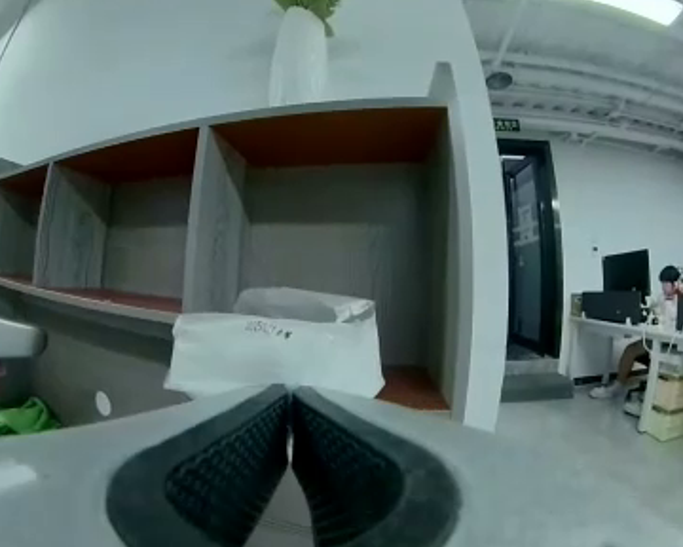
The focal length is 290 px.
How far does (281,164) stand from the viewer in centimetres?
37.1

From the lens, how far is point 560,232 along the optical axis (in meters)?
2.826

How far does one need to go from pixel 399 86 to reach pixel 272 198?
25.0 cm

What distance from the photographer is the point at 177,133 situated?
27.0cm

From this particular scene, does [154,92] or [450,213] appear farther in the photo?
[154,92]

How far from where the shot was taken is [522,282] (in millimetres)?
3455

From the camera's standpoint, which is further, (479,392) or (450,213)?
(479,392)

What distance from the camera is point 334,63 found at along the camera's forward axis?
38.4 cm

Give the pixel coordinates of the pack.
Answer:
(276,335)

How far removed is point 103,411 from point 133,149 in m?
0.487

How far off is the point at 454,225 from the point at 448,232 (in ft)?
0.063

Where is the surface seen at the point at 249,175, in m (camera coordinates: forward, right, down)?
(0.377, -0.129, -0.139)

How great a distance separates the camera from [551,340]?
2882 mm

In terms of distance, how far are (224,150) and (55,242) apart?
32.7 centimetres

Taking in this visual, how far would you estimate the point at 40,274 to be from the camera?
0.294m

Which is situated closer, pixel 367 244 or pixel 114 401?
pixel 367 244

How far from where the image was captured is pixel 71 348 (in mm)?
424

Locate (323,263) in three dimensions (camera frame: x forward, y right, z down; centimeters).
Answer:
(37.4, -2.3, -1.3)
